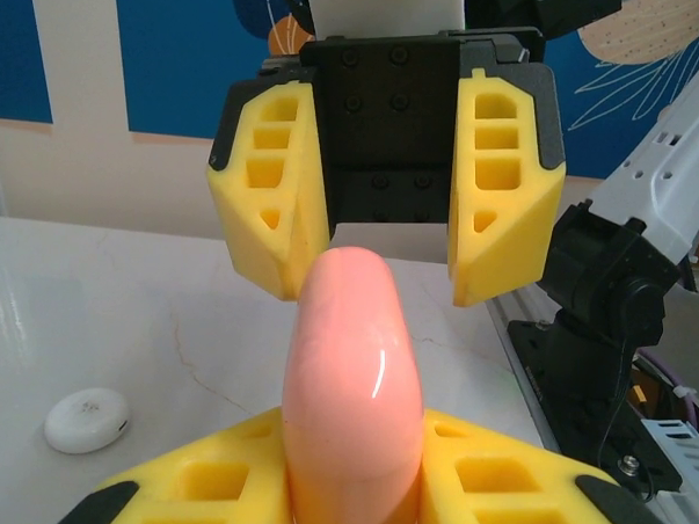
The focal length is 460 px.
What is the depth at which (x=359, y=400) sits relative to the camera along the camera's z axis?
0.198 feet

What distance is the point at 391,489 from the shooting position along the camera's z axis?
6.4cm

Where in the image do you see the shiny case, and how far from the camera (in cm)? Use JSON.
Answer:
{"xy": [354, 391], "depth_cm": 6.1}

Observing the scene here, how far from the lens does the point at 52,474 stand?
0.27 meters

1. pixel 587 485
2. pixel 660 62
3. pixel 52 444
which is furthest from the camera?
pixel 660 62

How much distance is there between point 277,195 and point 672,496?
34.1 centimetres

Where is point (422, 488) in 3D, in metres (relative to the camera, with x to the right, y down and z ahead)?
(0.011, 0.033, 0.066)

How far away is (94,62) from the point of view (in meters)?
0.61

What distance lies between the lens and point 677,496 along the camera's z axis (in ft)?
0.98

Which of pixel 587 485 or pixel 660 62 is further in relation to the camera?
pixel 660 62

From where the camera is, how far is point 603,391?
355mm

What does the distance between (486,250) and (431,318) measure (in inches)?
15.61

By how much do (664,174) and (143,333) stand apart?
0.43 m

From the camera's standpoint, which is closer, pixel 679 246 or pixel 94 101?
pixel 679 246

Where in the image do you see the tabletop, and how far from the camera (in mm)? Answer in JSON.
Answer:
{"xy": [151, 298], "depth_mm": 473}

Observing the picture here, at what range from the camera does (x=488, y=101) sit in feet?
0.41

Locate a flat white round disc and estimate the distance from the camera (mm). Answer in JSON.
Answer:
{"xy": [87, 420], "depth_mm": 290}

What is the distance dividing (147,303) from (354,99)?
38.8 cm

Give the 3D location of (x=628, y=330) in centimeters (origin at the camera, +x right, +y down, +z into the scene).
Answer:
(19.1, 4.7, 30.9)

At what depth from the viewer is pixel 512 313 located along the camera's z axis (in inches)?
20.09
